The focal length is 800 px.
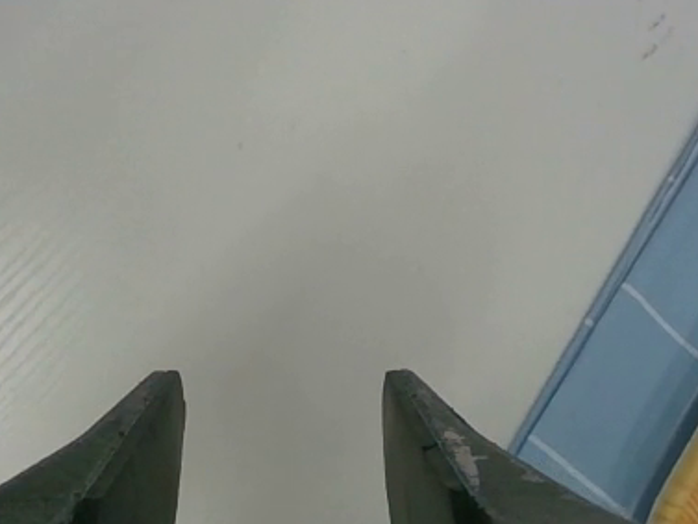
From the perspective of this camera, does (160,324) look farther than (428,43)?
No

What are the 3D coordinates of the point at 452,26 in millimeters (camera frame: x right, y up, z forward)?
(45, 103, 357)

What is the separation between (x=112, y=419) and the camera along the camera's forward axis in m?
0.112

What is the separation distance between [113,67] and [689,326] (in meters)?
0.280

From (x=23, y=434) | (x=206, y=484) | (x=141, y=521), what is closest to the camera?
(x=141, y=521)

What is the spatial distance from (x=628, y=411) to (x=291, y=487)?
158mm

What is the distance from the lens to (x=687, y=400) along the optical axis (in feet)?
1.233

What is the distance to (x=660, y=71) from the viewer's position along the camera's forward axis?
0.392 metres

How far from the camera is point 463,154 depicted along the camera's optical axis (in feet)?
1.157

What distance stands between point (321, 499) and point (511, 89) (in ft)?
0.643

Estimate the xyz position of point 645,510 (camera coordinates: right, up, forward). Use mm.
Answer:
(131, -111, 361)

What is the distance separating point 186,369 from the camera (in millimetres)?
304

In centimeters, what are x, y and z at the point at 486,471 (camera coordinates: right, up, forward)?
(1.6, -2.5, 9.6)

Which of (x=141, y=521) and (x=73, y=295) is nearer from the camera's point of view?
(x=141, y=521)

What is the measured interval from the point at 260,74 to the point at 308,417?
14.0cm

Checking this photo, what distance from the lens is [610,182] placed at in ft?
1.234

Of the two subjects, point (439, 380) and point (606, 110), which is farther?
point (606, 110)

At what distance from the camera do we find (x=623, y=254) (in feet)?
1.225

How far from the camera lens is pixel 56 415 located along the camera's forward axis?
11.27 inches

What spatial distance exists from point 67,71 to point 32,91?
1.5 cm

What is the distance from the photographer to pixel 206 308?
309 millimetres

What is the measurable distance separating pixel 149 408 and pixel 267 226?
0.206 m

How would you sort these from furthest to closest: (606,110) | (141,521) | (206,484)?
(606,110), (206,484), (141,521)
